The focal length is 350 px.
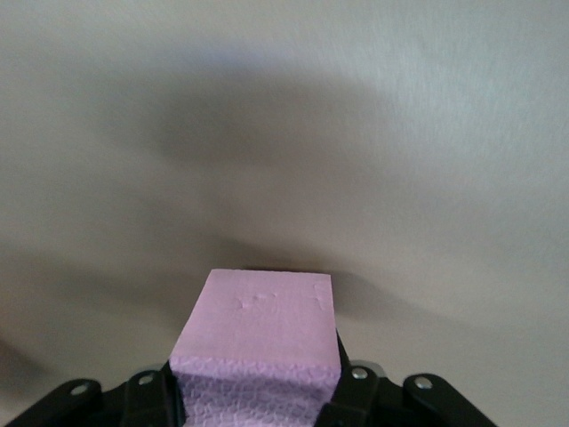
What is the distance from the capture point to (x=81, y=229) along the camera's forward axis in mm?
184

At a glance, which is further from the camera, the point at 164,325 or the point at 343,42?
the point at 164,325

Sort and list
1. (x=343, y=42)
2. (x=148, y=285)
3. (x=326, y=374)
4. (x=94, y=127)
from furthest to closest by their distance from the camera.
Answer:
(x=148, y=285), (x=94, y=127), (x=343, y=42), (x=326, y=374)

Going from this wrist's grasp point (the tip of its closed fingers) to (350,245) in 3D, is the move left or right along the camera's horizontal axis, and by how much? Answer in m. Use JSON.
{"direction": "right", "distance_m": 0.042}

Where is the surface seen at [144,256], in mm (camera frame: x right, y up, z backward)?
(-76, -22, -184)

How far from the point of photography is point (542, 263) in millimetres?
158

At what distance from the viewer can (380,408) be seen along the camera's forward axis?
10.1 cm

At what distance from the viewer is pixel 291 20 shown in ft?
0.453

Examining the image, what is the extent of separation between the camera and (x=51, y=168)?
0.570ft

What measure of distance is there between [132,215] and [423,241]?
14.6 cm

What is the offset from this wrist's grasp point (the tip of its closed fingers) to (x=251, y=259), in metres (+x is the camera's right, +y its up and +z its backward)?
(-0.007, 0.037, -0.013)

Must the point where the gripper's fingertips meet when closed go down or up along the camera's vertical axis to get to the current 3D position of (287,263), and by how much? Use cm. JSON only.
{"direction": "up", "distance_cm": 3.5}

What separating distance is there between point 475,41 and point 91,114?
170mm

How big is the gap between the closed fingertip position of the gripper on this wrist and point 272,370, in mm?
52

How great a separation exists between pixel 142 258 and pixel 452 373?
0.585 feet

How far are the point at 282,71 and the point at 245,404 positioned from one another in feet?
0.422

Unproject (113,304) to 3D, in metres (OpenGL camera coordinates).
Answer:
(-0.100, -0.052, -0.198)

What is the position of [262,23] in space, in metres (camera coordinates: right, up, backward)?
(-0.010, 0.078, -0.140)

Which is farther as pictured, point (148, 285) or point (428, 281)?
point (148, 285)

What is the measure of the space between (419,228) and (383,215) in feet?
0.058

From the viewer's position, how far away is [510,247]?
0.518 feet

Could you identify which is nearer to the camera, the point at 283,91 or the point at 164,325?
the point at 283,91

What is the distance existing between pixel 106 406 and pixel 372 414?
3.15 inches

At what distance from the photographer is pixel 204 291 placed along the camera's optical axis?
15.5cm

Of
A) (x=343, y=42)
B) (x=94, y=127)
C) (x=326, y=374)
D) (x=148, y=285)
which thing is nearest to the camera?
(x=326, y=374)

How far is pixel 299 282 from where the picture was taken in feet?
0.529

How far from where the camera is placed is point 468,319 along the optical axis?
0.567 ft
